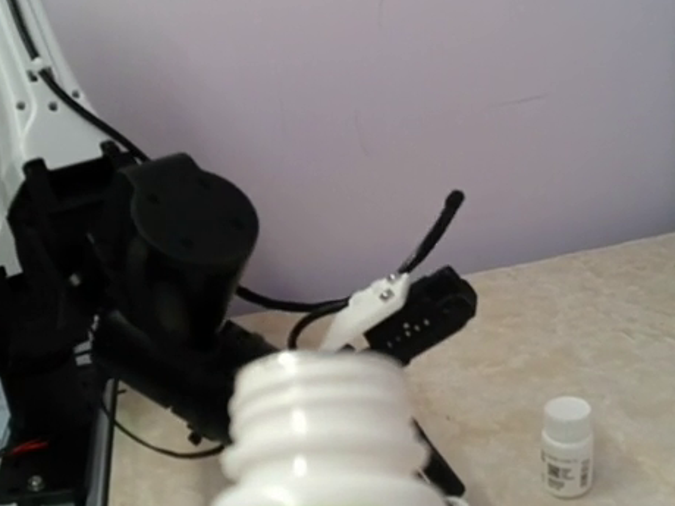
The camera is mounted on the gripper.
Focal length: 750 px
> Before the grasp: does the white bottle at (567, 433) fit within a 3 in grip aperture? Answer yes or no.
yes
